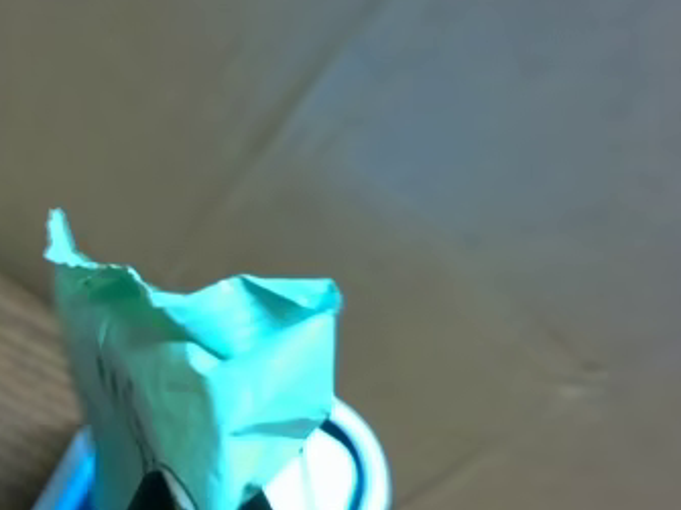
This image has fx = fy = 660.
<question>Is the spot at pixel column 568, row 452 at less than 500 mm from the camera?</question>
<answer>yes</answer>
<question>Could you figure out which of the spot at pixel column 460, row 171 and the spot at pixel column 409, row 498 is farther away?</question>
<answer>the spot at pixel column 409, row 498</answer>
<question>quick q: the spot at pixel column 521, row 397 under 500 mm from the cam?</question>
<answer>yes</answer>
